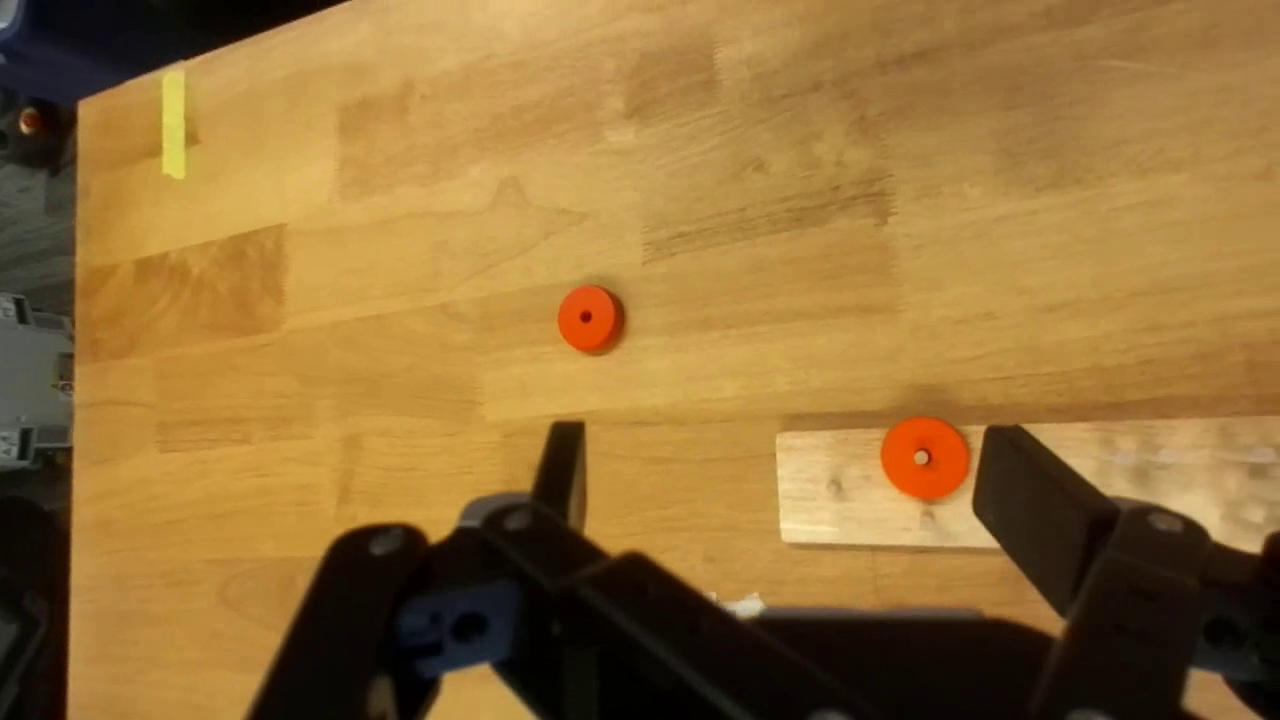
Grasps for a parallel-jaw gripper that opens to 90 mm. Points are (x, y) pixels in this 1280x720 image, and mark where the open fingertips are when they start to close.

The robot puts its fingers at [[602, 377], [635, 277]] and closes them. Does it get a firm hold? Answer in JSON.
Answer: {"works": false, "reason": "slips"}

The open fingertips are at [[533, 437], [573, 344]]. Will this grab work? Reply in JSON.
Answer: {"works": false, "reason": "finger_hits_object"}

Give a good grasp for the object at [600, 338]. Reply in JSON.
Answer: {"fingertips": [[578, 368], [611, 270]]}

